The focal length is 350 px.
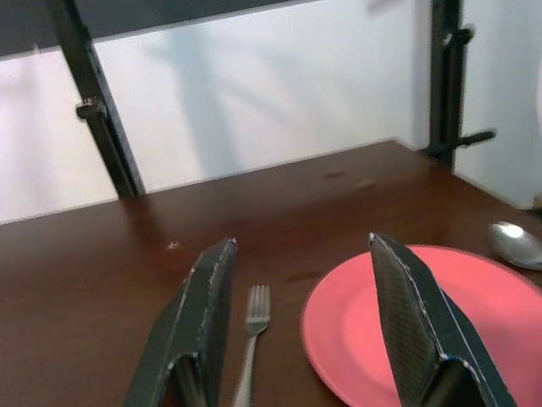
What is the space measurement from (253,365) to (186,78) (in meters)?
0.753

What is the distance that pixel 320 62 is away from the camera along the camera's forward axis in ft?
2.820

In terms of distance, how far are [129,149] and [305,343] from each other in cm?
69.8

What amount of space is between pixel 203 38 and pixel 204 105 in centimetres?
15.8

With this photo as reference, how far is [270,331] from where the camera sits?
11.86 inches

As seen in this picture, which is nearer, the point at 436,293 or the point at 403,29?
the point at 436,293

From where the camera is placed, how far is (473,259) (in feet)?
1.035

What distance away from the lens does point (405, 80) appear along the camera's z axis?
0.900m

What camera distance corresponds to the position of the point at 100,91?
0.717m

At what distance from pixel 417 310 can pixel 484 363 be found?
0.015m

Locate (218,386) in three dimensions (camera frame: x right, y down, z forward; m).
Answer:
(-0.013, 0.041, 0.076)

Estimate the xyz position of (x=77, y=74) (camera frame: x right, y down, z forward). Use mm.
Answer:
(-400, -259, 691)

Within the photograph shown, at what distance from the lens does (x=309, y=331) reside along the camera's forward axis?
277mm

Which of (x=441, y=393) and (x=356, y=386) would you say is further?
(x=356, y=386)

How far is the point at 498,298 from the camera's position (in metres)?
0.284

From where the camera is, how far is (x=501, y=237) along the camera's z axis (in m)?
0.351

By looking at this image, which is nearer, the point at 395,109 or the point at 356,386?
the point at 356,386
